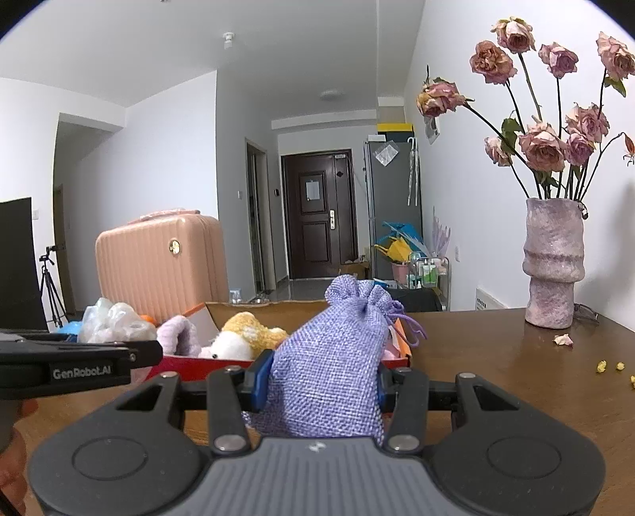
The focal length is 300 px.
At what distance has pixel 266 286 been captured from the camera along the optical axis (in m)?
4.03

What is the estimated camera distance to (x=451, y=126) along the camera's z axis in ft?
4.88

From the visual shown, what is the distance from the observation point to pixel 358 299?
17.2cm

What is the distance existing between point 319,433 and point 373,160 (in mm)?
3079

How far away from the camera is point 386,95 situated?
10.140 ft

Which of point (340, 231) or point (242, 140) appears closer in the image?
point (242, 140)

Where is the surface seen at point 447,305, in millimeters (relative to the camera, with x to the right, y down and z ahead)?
(928, 135, 1990)

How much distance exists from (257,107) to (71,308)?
13.240ft

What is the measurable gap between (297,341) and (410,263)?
2.23 metres

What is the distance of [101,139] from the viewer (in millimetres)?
2697

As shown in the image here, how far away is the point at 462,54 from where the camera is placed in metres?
1.00

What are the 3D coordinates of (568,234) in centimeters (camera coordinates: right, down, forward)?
(43.3, -9.0, 36.8)

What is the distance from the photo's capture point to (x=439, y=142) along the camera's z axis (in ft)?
6.02

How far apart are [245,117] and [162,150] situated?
1170 millimetres

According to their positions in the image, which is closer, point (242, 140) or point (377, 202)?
point (377, 202)

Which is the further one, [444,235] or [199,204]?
[199,204]

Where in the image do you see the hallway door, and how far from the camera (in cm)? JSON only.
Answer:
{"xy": [317, 214], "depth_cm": 473.3}

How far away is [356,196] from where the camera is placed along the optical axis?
4.56 metres
